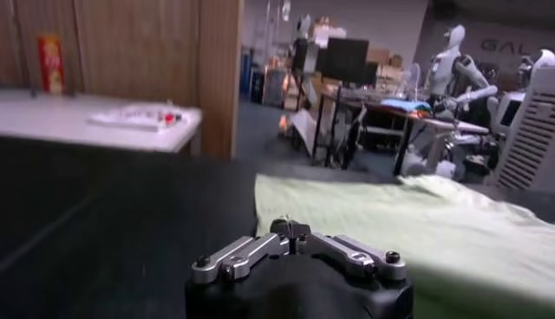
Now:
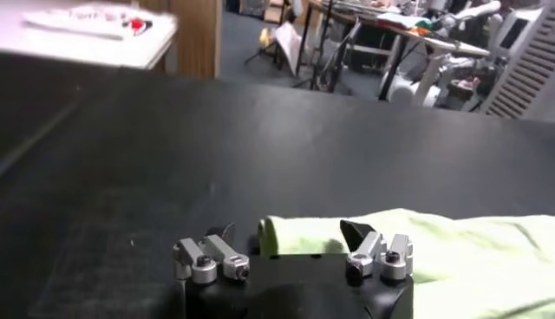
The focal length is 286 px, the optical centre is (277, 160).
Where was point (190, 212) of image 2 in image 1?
[190, 255]
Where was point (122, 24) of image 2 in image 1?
[158, 119]
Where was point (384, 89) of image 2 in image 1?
[397, 166]
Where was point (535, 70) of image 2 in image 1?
[532, 145]
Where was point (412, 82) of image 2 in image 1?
[422, 159]
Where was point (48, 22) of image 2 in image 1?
[104, 120]
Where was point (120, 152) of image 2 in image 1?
[144, 212]
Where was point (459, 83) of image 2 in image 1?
[474, 159]
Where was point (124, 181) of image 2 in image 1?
[144, 232]
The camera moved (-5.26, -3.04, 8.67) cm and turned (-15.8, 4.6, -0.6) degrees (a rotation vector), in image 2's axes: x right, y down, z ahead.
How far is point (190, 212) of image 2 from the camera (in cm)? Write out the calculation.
Same point in image 1: (190, 255)
Lens distortion: small
Without the rotation = (190, 255) rotated by (15.8, -4.6, 0.6) degrees = (169, 173)
Disparity in y = 173 - 212 = -39 px
Pixels from centre = 173 - 160 = 13 px
Depth = (focal length * move down - pixels from centre * move ahead) / disparity = (286 * (-3.04) - 13 * 8.67) / (-39) = (-869.44 - 112.71) / (-39) = -982.15 / (-39) = 25.2 cm
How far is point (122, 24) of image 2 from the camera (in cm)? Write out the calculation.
Same point in image 1: (158, 119)
Lens distortion: small
Without the rotation = (158, 119) rotated by (15.8, -4.6, 0.6) degrees = (119, 28)
Disparity in y = 28 - 24 = 4 px, too small to triangulate
Estimated depth: about 66.3 cm
